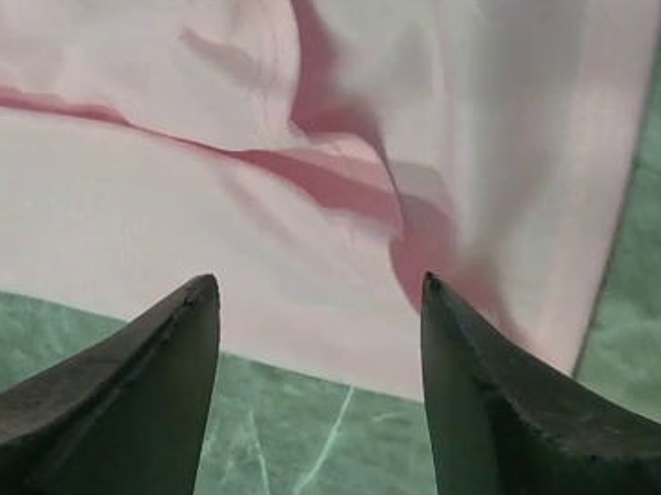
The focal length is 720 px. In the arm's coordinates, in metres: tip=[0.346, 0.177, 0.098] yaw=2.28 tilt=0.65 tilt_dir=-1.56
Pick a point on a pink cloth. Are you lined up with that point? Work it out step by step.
Pink cloth: at (102, 35)
Where the gripper would land if it went straight down: (470, 153)
Offset right in the picture ~ -0.136 m
Offset up in the picture ~ 0.021 m
Picture right, in the arm's axes = (cos(yaw), sin(yaw)) = (cos(2.28), sin(2.28)) = (-0.651, 0.759)
Picture up, in the arm's axes = (-sin(yaw), cos(yaw)) = (-0.759, -0.651)
Move = offset right * picture right + offset up * picture up = -0.136 * (-0.651, 0.759) + 0.021 * (-0.759, -0.651) = (0.073, -0.117) m
New position = tip + move = (0.346, 0.177) + (0.073, -0.117) = (0.419, 0.060) m
Distance to move = sqrt(0.073**2 + (-0.117)**2) = 0.138 m
Lined up (within 0.02 m)? 0.138 >= 0.02, so no
